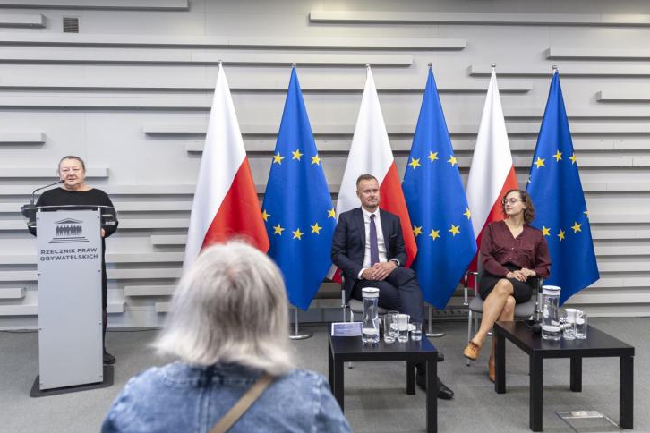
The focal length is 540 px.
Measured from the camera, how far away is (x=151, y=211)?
179 inches

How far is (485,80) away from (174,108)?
2675 millimetres

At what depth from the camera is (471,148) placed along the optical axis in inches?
186

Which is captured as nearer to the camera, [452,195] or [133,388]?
[133,388]

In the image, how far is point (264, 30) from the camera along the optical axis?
181 inches

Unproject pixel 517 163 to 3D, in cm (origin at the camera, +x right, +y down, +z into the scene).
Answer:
(167, -46, 477)

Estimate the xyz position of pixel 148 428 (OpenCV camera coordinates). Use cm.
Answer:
(-32, 38, 97)

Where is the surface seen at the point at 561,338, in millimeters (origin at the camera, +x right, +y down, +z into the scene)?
(1228, 634, 2844)

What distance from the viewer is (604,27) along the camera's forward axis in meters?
4.81

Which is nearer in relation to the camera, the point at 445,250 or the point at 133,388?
the point at 133,388

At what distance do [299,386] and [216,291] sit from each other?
0.77 ft

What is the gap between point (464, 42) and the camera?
4.66 metres

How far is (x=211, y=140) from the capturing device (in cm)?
417

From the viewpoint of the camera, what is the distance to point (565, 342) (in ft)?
9.11

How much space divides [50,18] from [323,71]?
228 centimetres

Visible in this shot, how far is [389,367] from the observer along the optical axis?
143 inches

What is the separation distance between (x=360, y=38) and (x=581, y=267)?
2.62 meters

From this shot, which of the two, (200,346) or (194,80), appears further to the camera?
(194,80)

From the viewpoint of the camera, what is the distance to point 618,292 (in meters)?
4.93

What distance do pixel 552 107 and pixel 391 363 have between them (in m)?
2.42

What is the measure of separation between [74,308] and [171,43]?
2371 millimetres
